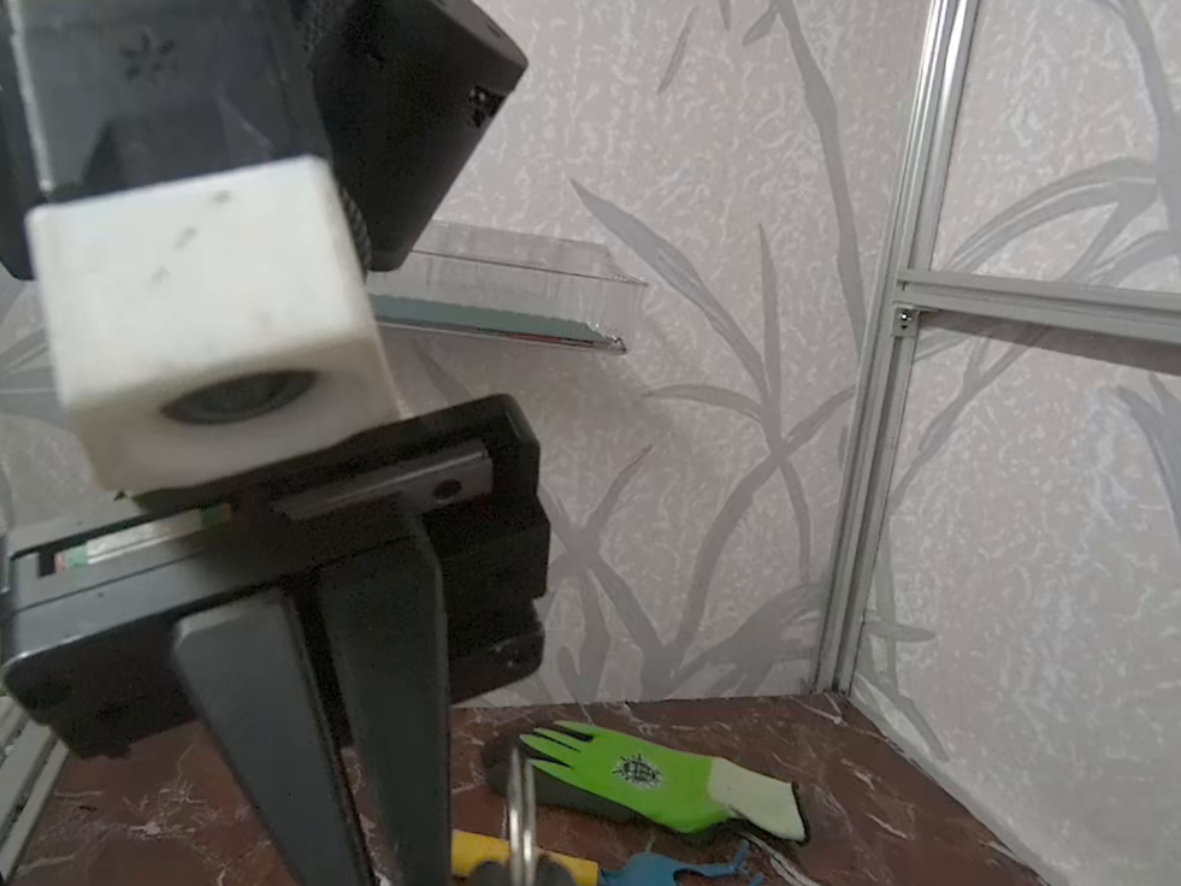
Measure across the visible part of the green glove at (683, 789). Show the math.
Real size ≈ 21.2 cm
Edges: (527, 754), (803, 817)
Apparent size = √((803 − 527)² + (817 − 754)²) = 283 px
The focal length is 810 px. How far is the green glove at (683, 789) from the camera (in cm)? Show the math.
Depth = focal length × real size ÷ apparent size = 810 × 21.2 ÷ 283 = 60.7 cm
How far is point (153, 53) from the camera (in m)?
0.084
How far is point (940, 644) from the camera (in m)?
0.755
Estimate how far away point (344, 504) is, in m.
0.151
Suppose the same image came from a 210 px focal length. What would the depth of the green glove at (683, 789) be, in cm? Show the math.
Depth = focal length × real size ÷ apparent size = 210 × 21.2 ÷ 283 = 15.7 cm
